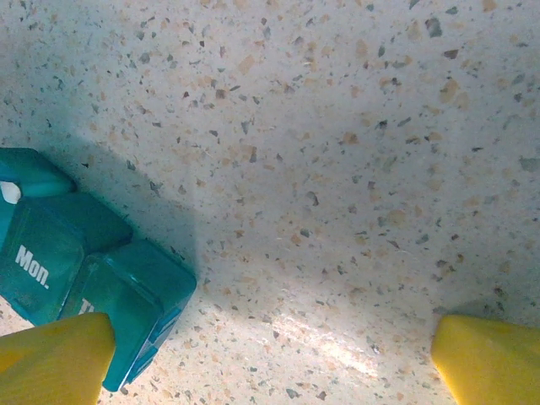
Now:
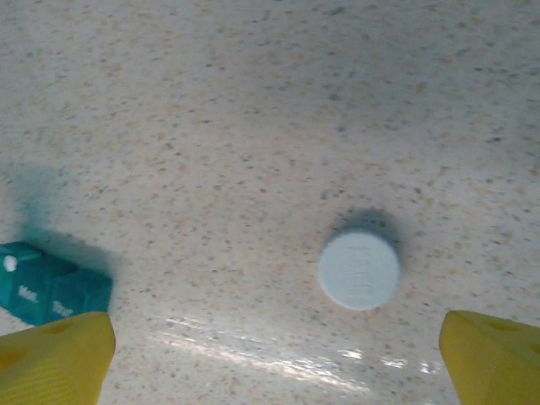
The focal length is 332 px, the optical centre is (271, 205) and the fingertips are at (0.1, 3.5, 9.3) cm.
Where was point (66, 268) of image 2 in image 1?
[112, 235]
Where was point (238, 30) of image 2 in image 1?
out of view
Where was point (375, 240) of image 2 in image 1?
out of view
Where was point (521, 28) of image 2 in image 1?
out of view
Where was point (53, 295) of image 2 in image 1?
[81, 287]
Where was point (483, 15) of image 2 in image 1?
out of view
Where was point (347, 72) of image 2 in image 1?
out of view
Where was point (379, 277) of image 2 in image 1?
out of view
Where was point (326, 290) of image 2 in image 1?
out of view
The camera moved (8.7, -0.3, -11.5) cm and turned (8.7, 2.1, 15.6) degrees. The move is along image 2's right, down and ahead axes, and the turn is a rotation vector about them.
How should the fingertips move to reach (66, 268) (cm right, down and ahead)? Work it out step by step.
Same point in image 1: (112, 235)
Lens distortion: small
Corrected for the turn = (112, 235) rotated by (-8.7, -2.1, -15.6) degrees = (113, 334)
Parallax in y = 334 − 268 = 66 px
Pixels from centre = 334 − 205 = 129 px
Depth = (focal length × move down − pixels from centre × move ahead) / parallax = (332 × (-0.3) − 129 × (-11.5)) / 66 = (-99.6 − (-1483.5)) / 66 = 1383.9 / 66 = 21.0 cm
Right of the camera ≈ -13.2 cm
Down from the camera ≈ 4.0 cm
From the fingertips = (right, down, depth) − fingertips = (-13.2, 4.0, 21.0) − (0.1, 3.5, 9.3) = (-13.3, 0.5, 11.7) cm
Would the fingertips close on that exact spot? no
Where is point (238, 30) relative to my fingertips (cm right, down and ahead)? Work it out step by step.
Same point in image 1: out of view, so can't triangulate
Estimated depth ≈ 18.5 cm
Right of the camera ≈ -1.9 cm
Down from the camera ≈ -9.9 cm
From the fingertips = (right, down, depth) − fingertips = (-1.9, -9.9, 18.5) − (0.1, 3.5, 9.3) = (-2.0, -13.4, 9.2) cm
Would the fingertips close on that exact spot? no
